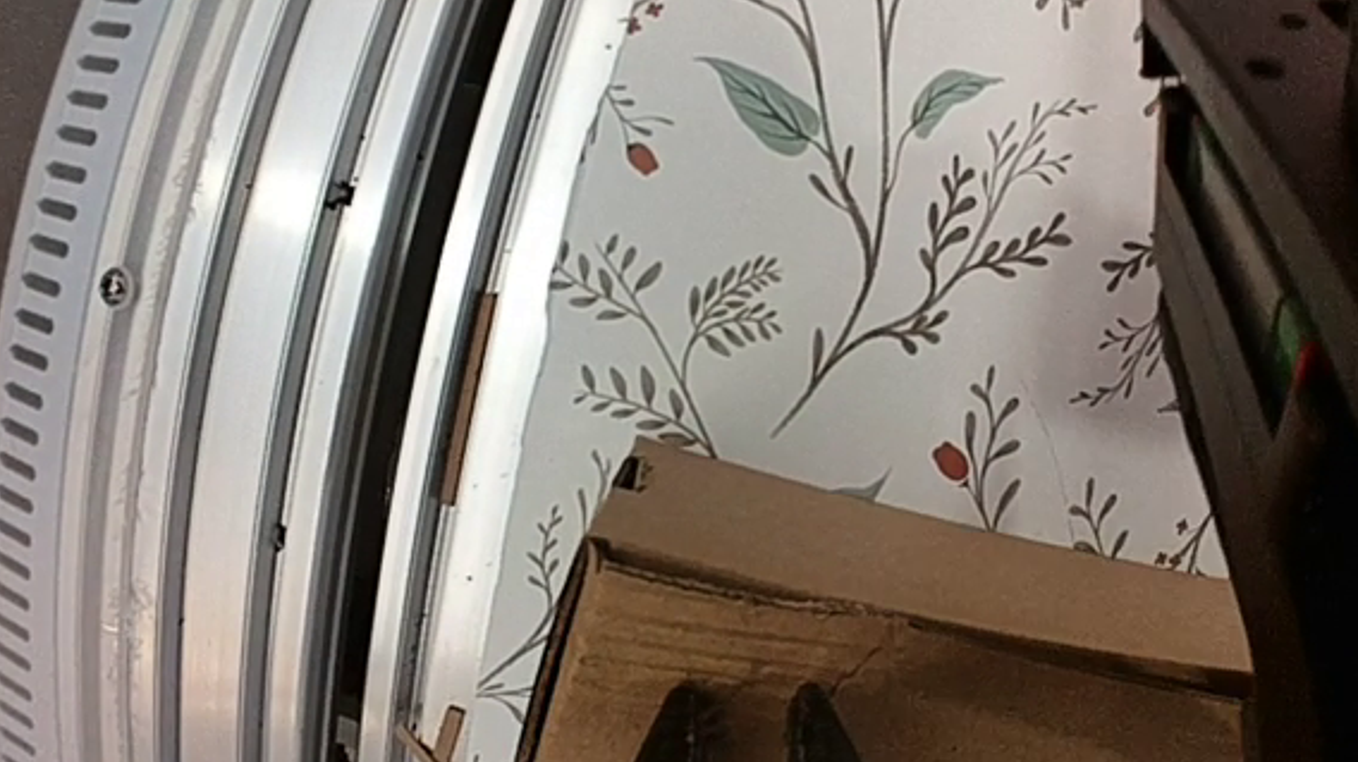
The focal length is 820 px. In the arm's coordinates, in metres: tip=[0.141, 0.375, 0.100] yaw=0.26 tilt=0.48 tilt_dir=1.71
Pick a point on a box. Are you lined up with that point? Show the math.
Box: pixel (1036, 696)
Spot straight below the gripper: (745, 719)
Error right in the image ~ 0.038 m
Error up in the image ~ -0.001 m
Image right, in the arm's axes = (cos(yaw), sin(yaw)) = (cos(0.26), sin(0.26)) = (0.966, 0.257)
Image up, in the arm's axes = (-sin(yaw), cos(yaw)) = (-0.257, 0.966)
Move = error right * image right + error up * image up = 0.038 * (0.966, 0.257) + (-0.001) * (-0.257, 0.966) = (0.037, 0.009) m
Target = tip + move = (0.141, 0.375) + (0.037, 0.009) = (0.178, 0.384) m
Length of the move = sqrt(0.037**2 + 0.009**2) = 0.038 m
Lined up (within 0.02 m)? 0.038 >= 0.02, so no
